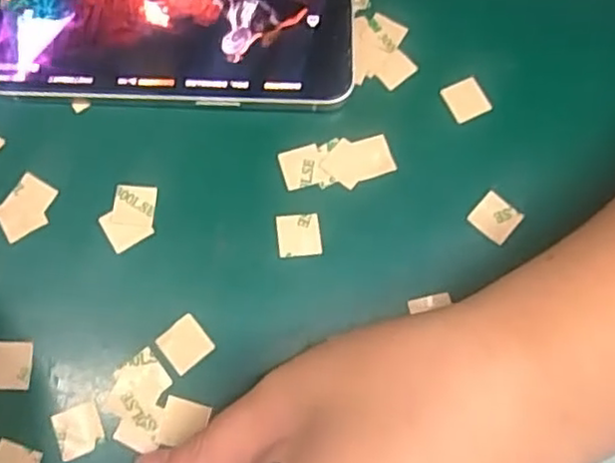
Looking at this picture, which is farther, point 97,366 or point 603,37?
point 603,37

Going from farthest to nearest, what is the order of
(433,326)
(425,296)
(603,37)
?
1. (603,37)
2. (425,296)
3. (433,326)

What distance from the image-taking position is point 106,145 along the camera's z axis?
0.25 m

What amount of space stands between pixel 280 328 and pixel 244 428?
4.7 centimetres

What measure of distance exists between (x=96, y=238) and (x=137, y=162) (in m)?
0.03

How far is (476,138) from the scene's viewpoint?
0.27 meters

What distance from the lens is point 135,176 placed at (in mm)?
249

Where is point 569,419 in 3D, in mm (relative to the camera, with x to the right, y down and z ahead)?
(67, 48, 189)

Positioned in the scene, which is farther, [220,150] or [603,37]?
[603,37]

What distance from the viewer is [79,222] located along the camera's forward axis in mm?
243

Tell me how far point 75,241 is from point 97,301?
24mm

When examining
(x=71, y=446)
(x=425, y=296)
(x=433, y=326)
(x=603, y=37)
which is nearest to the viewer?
(x=433, y=326)

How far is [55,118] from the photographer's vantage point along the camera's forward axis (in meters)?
0.25

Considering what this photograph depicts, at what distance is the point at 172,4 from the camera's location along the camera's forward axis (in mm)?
260

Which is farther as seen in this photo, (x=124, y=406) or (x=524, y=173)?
(x=524, y=173)

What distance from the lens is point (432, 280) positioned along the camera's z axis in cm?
25.1

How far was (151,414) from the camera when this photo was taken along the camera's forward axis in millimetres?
229

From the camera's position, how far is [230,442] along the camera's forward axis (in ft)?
0.66

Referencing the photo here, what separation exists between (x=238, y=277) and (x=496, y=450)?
10.3 cm

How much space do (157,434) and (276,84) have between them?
0.430 feet

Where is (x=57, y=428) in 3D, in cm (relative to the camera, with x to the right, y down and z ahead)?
(-8.4, 6.5, 22.6)

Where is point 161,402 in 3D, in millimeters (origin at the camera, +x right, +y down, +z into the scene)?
(-50, 57, 230)

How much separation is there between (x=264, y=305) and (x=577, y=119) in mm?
141
